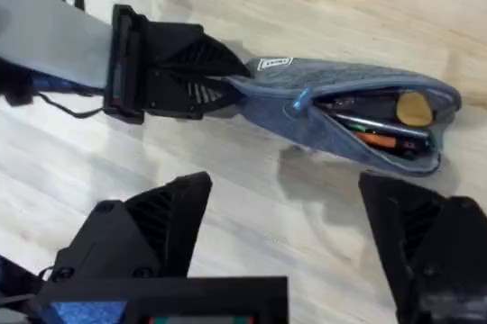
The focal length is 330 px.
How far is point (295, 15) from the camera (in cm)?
37.9
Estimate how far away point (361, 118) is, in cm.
33.3
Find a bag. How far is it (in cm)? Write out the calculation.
Location: (289, 84)
Opposite edges: (252, 76), (442, 134)
Apparent size = √((442 - 252)² + (134 - 76)²) = 199 px
True size ≈ 19.6 cm
Distance = focal length × true size / apparent size = 330 × 19.6 / 199 = 32.5 cm
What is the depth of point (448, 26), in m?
0.342
